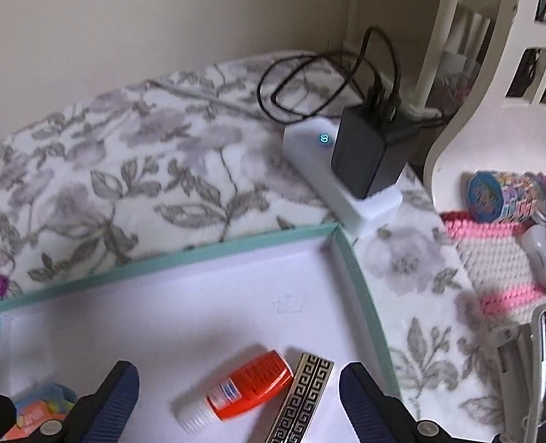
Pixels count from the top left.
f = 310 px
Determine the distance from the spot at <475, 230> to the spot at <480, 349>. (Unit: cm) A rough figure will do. 13 centimetres
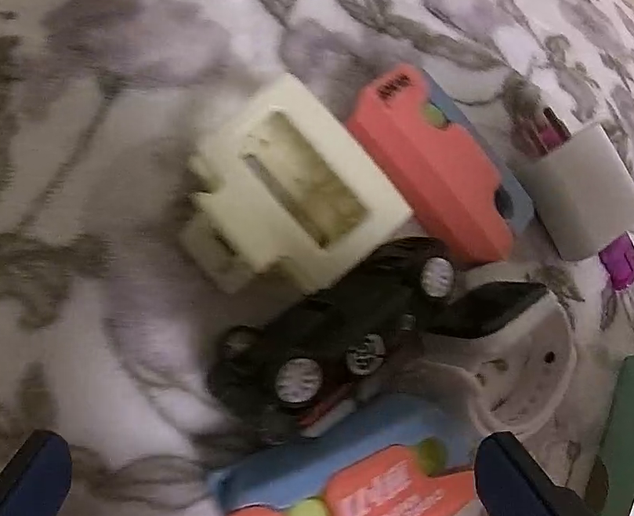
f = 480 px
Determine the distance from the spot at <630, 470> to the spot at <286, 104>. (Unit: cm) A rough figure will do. 18 centimetres
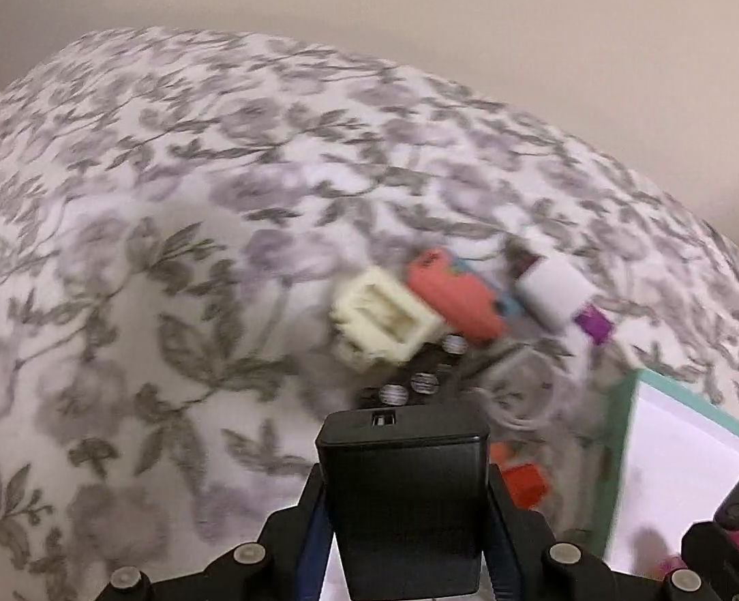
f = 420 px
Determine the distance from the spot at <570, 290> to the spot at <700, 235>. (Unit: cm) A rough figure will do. 31 centimetres
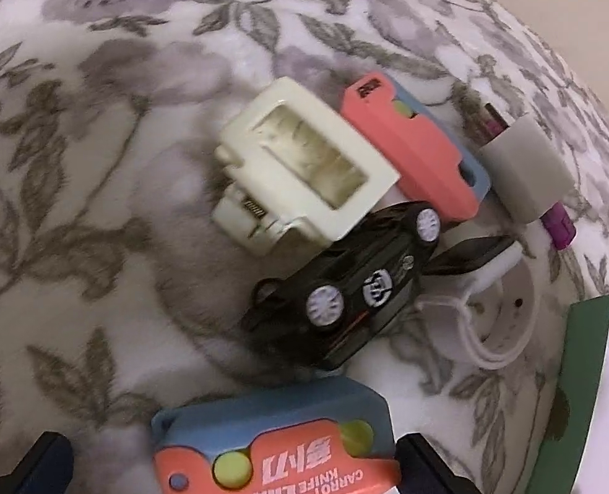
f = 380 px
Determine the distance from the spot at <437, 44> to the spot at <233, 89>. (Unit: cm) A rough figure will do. 13 centimetres
